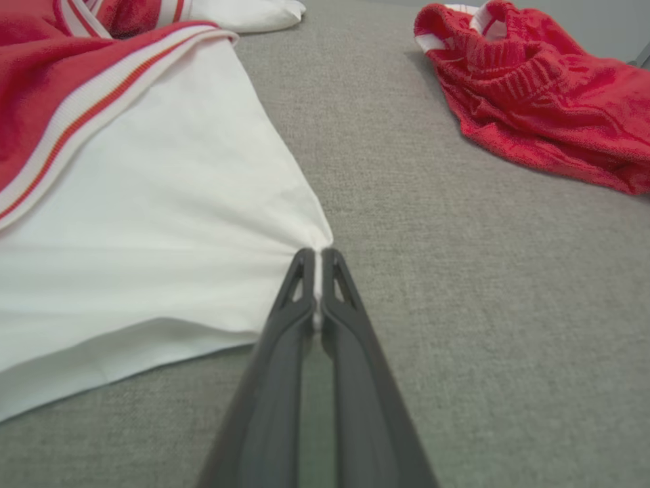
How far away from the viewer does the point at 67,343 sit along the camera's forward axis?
0.089 m

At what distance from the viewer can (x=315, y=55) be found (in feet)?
0.702

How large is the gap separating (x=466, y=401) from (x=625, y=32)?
0.916 metres

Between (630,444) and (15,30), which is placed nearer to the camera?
(630,444)

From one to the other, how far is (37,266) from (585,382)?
184 mm

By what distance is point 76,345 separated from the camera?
89 mm

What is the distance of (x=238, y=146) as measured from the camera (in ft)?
0.413

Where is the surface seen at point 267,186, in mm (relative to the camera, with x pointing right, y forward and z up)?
(-21, 121, 21)

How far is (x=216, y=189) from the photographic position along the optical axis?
0.118m

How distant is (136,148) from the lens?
0.119m

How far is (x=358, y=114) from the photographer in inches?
7.03

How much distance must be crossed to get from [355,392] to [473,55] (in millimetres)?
181

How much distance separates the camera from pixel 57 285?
0.098 metres

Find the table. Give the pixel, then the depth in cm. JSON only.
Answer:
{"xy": [498, 306], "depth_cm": 12.4}

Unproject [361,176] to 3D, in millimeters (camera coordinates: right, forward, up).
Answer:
(17, 151, 31)

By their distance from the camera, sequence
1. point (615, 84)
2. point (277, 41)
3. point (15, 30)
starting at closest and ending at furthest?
point (15, 30) < point (615, 84) < point (277, 41)

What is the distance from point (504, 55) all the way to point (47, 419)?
231 millimetres

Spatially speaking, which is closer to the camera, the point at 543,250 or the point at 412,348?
the point at 412,348
